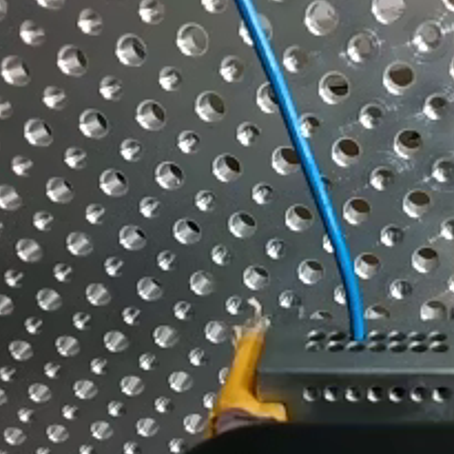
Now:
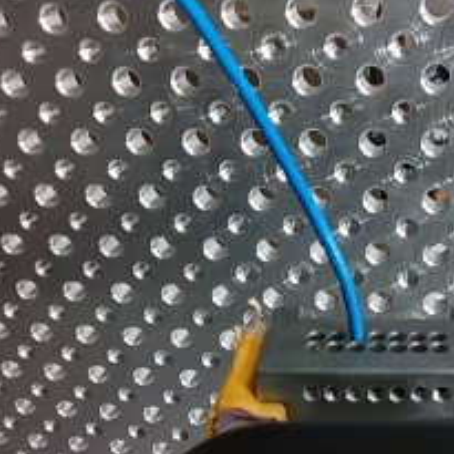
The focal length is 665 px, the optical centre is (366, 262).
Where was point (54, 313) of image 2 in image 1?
hidden
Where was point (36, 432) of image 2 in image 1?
out of view
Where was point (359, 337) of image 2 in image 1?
on the gripper
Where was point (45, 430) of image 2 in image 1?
out of view
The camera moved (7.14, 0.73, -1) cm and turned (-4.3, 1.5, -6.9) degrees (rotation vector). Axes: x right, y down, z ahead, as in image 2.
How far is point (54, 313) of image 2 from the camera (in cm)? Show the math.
In image 1: hidden, so can't triangulate
Depth ~ 27.1 cm
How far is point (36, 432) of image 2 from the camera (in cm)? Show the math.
In image 1: out of view, so can't triangulate
Depth ~ 30.4 cm
